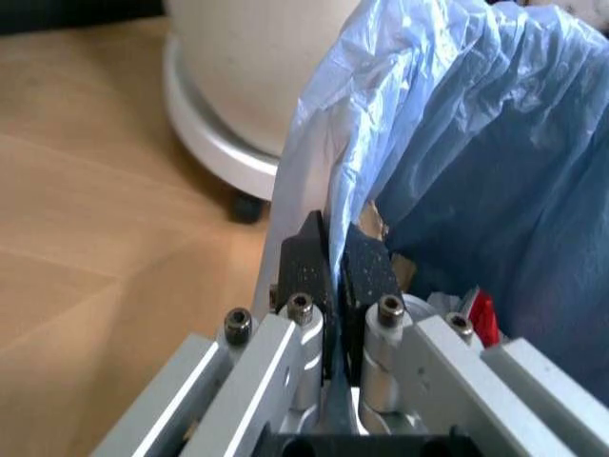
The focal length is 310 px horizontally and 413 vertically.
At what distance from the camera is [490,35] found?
0.14 m

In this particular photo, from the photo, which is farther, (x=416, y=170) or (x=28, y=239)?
(x=28, y=239)

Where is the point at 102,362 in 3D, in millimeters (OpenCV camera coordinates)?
(-238, 118, 364)

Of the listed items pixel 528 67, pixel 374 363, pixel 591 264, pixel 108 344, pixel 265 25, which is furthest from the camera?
pixel 108 344

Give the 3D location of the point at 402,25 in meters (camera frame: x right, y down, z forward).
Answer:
(0.041, -0.064, 0.128)

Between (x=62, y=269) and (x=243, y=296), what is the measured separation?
232 millimetres

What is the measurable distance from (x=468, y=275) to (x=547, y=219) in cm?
6.2

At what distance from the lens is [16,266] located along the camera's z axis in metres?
0.38

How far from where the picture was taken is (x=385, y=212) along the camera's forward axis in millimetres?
222

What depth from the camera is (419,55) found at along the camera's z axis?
127mm

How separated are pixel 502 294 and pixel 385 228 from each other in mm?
91

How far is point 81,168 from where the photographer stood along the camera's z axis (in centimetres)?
45.9

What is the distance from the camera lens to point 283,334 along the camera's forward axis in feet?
0.24

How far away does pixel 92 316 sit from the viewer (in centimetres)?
38.1

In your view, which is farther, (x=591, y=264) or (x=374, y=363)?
(x=591, y=264)

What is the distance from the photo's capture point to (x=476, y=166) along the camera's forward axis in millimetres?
196

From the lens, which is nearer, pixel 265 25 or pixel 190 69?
pixel 265 25

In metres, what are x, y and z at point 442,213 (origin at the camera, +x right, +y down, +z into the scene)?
(0.101, -0.009, 0.222)

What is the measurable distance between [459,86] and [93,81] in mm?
601

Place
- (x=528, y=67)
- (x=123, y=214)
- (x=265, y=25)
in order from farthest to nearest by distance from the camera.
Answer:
(x=123, y=214) → (x=265, y=25) → (x=528, y=67)

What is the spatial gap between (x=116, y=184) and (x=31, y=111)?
0.16m

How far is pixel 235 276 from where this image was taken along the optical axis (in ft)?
1.55

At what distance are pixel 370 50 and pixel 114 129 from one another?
0.52 metres
